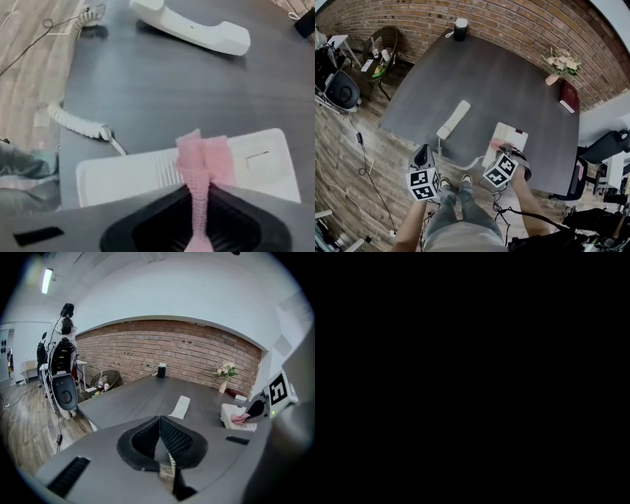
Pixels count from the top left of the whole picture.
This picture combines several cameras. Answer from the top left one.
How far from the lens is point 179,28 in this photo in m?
0.207

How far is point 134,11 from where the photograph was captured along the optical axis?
0.188 meters

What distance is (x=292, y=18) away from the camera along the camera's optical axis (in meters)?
0.382

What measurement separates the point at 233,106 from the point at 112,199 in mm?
194

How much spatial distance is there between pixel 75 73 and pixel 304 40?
28.84 inches

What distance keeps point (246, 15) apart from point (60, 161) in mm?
483

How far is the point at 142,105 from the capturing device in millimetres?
187

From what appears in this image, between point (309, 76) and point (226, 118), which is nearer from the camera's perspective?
point (226, 118)

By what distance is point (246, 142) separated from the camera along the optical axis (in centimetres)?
13.1

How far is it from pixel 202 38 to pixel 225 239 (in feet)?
0.831

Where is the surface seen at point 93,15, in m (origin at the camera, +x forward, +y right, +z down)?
(0.186, -0.098, -0.149)

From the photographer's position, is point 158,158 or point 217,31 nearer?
point 158,158

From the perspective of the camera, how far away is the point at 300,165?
8.08 inches

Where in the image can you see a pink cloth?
(203,156)

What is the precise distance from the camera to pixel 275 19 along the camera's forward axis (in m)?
0.338

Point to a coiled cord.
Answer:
(76, 120)

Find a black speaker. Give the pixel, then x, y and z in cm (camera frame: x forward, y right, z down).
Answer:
(311, 18), at (29.3, 54.4, -39.3)

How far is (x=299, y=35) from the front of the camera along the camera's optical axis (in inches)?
14.13

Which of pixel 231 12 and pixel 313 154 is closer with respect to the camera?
pixel 313 154

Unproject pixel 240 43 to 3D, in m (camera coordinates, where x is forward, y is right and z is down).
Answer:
(0.195, 0.126, -0.132)
